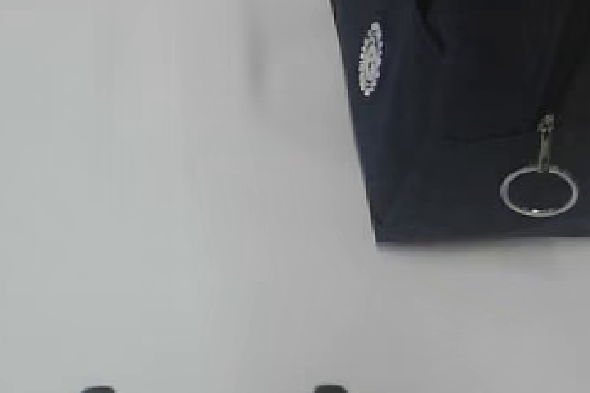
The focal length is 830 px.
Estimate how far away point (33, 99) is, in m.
0.44
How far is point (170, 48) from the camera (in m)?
0.46
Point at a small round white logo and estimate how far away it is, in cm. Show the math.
Position in the image: (368, 60)
Edge pixels: (370, 26), (370, 95)
Apparent size = 95 - 26 = 69 px
Actual size ≈ 2.9 cm
Depth = focal length * actual size / apparent size = 830 * 2.9 / 69 = 34.9 cm
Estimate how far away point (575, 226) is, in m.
0.35
